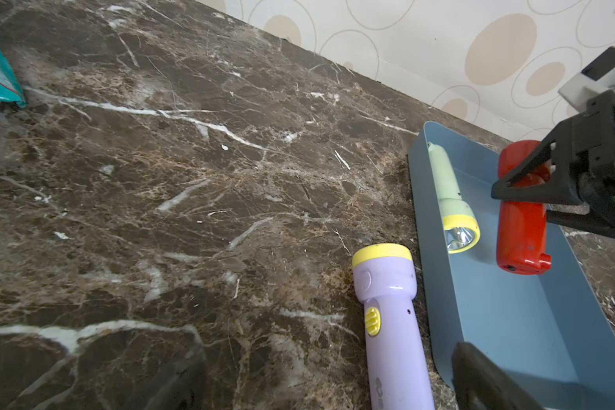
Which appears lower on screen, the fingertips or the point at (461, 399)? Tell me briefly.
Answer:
The point at (461, 399) is lower in the photo.
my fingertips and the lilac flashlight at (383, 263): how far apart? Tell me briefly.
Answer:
roughly 95 millimeters
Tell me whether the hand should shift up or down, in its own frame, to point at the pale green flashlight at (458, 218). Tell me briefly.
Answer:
Move the gripper down.
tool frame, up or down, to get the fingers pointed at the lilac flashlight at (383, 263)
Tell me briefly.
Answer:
Move down.
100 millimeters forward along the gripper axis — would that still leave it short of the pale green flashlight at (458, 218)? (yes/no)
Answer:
Yes.
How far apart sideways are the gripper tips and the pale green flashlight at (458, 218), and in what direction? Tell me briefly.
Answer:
It's 119 millimeters right.
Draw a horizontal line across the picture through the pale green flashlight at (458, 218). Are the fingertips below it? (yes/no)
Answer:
Yes.
